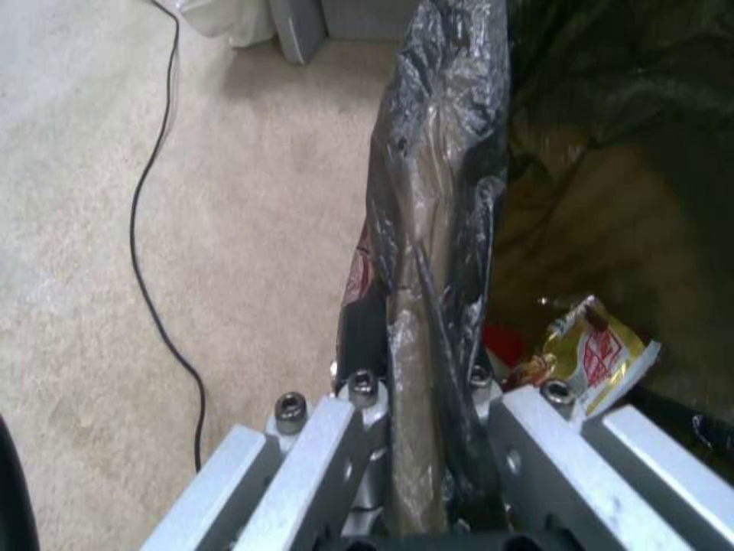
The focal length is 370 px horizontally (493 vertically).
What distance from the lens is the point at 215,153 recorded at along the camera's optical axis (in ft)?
2.285

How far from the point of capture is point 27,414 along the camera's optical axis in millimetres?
522

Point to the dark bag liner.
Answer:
[436, 200]

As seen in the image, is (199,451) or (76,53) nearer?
(199,451)

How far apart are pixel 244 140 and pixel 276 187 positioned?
0.123m

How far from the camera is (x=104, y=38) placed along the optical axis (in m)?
0.914

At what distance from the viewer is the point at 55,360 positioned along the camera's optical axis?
55.3 cm

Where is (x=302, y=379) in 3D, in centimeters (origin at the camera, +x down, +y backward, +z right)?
(10.2, -50.6, -8.6)

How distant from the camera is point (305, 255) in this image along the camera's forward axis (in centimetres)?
58.5

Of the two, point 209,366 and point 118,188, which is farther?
point 118,188

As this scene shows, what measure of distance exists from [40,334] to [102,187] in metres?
0.227

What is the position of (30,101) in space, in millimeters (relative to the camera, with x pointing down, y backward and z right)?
(-306, -836, -766)

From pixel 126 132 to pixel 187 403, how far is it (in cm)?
49.3

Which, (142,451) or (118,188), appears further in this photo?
(118,188)

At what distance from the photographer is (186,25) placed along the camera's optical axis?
88.8 centimetres

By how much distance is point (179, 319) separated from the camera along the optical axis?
22.13 inches

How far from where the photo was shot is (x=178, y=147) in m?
0.714

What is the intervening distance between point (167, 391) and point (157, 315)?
101 mm
